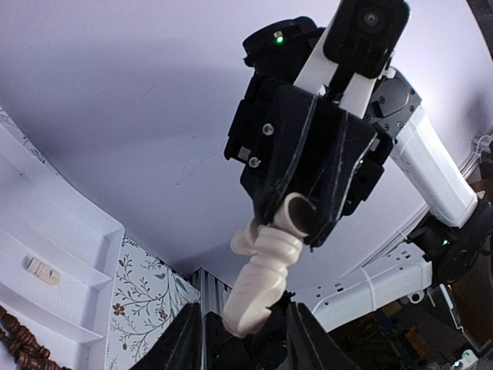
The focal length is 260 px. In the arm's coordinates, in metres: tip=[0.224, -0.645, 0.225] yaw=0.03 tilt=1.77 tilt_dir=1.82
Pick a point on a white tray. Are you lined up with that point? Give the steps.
White tray: at (50, 223)
Where the gripper would land if lowered vertically: below the image
Offset right in the image: about -0.150 m
Offset up in the image: about 0.171 m
Image right, in the arm's axes = (cos(yaw), sin(yaw)) = (cos(0.03), sin(0.03)) = (1.000, 0.030)
Image up, in the arm's axes = (-sin(yaw), cos(yaw)) = (-0.030, 1.000)
Move = offset right * image right + offset up * image up = -0.150 * (1.000, 0.030) + 0.171 * (-0.030, 1.000) = (-0.155, 0.167) m
Target = tip + move = (0.224, -0.645) + (-0.155, 0.167) = (0.069, -0.478) m
Distance to move = sqrt((-0.155)^2 + 0.167^2) = 0.228 m
Lined up (within 0.02 m)? 0.228 >= 0.02, so no
